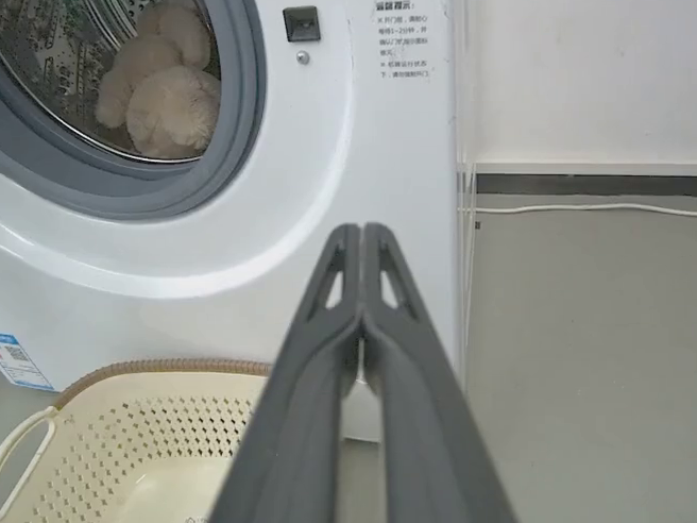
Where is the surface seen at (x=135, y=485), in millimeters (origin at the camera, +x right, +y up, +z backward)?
(-245, -255, -618)

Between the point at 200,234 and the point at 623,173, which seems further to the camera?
the point at 623,173

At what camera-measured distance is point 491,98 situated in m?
0.85

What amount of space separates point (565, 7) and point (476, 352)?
515 mm

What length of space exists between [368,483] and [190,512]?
0.20m

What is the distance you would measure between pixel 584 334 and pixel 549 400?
12.0cm

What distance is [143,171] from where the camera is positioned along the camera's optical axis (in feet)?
1.73

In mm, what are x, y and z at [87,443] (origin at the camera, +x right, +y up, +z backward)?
(-279, -193, -572)

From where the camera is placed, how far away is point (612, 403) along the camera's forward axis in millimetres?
631

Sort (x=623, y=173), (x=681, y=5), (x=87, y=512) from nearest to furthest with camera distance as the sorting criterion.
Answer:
(x=87, y=512) < (x=681, y=5) < (x=623, y=173)

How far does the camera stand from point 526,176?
0.92m

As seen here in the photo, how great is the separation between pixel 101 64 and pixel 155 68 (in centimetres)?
10.2

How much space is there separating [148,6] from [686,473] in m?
0.87

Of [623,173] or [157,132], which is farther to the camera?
[623,173]

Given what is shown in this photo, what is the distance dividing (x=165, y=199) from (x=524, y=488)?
0.47 meters

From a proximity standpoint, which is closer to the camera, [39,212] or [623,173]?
[39,212]

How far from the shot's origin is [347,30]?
0.999ft

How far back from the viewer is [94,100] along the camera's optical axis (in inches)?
25.91

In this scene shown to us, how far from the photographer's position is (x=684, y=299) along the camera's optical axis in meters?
0.72

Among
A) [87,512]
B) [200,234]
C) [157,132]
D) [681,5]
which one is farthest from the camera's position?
[681,5]

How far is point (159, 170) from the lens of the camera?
522 mm

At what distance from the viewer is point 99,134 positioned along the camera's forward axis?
0.61 meters

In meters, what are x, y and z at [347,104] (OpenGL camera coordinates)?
(-0.001, 0.107, -0.344)
